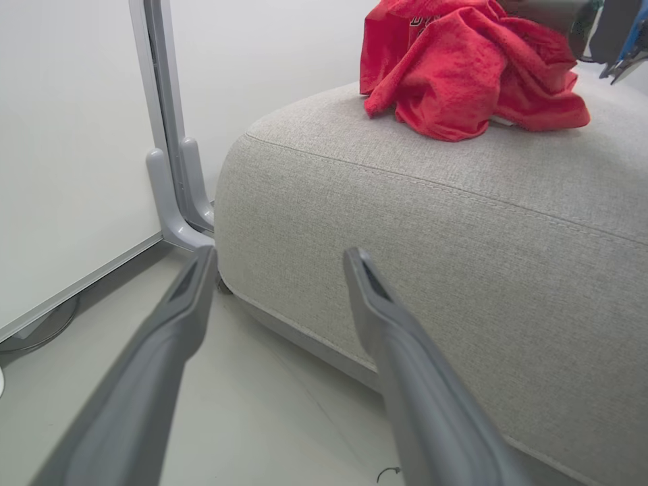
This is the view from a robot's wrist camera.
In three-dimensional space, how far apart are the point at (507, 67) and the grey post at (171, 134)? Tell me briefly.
roughly 52.6 centimetres
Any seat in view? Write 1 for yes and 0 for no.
1
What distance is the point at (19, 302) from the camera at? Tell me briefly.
Estimated at 42.0 centimetres.
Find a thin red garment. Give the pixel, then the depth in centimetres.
(467, 67), 27.2 centimetres
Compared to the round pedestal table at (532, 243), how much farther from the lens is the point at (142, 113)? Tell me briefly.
I'd need a view that shows the round pedestal table, and this one doesn't.
